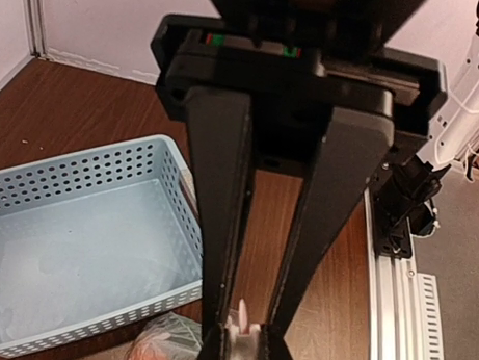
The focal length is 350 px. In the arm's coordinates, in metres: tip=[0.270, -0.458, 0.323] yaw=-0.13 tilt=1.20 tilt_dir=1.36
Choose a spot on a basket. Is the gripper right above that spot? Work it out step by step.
Basket: pixel (76, 247)
Going straight down, the gripper lands at: (245, 339)
Gap right in the image ≈ -0.158 m
Gap up in the image ≈ 0.171 m
Image right, in the arm's axes = (cos(yaw), sin(yaw)) = (cos(-0.13), sin(-0.13)) = (0.992, -0.130)
Image up, in the arm's axes = (-sin(yaw), cos(yaw)) = (0.130, 0.992)
Move = gap right · image right + gap up · image up = -0.158 · (0.992, -0.130) + 0.171 · (0.130, 0.992) = (-0.135, 0.190) m
New position = tip + move = (0.270, -0.458) + (-0.135, 0.190) = (0.135, -0.268) m
Distance to move = √((-0.135)² + 0.190²) = 0.233 m
Lined up (within 0.02 m)? 0.233 ≥ 0.02, so no
